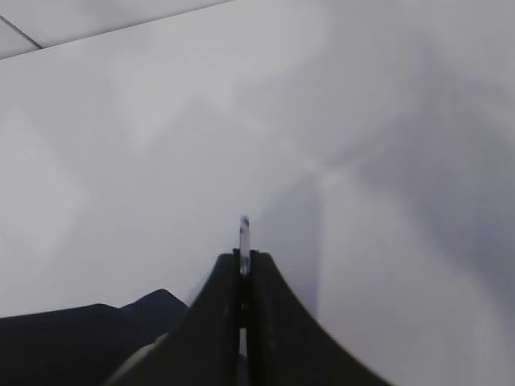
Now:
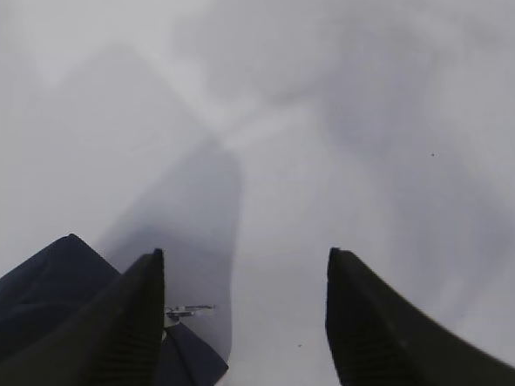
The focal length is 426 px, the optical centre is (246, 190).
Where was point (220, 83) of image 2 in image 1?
[297, 144]
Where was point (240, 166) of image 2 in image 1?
[319, 225]
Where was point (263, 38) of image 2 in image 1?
[337, 101]
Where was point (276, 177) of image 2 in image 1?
[357, 234]
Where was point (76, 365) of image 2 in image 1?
on the gripper
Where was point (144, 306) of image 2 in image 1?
on the gripper
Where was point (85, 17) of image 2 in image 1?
[173, 95]
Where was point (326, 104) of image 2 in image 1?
[406, 159]
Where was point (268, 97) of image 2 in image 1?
[345, 155]
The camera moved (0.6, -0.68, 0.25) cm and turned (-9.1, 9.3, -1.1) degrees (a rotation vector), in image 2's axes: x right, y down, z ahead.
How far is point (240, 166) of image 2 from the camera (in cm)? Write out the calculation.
In image 1: (319, 225)
Lens distortion: small
Corrected for the turn = (319, 225) rotated by (9.1, -9.3, 1.1) degrees = (249, 158)
Shift in x = 249 - 240 = 9 px, too small to triangulate
Depth by eye ~ 30.2 cm
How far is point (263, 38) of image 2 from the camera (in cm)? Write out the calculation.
In image 1: (337, 101)
Lens distortion: small
Corrected for the turn = (337, 101) rotated by (9.1, -9.3, 1.1) degrees = (271, 31)
Shift in x = 271 - 263 = 8 px, too small to triangulate
Depth by eye ~ 31.1 cm
